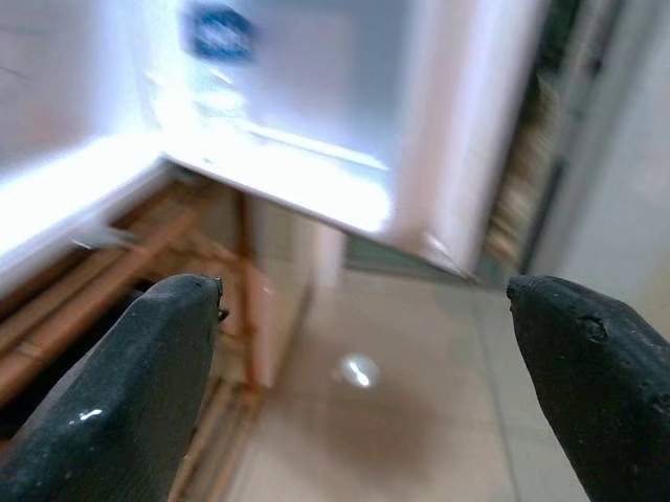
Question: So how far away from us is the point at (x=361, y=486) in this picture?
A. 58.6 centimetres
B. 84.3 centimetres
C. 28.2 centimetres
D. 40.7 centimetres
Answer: B.

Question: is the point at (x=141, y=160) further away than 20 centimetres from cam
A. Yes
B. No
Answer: A.

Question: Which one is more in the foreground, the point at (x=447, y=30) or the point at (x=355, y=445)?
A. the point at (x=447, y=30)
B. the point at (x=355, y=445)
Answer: A.

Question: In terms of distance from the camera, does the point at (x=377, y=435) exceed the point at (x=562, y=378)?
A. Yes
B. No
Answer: A.

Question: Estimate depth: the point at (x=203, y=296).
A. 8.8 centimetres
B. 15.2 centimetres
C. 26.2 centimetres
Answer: A.

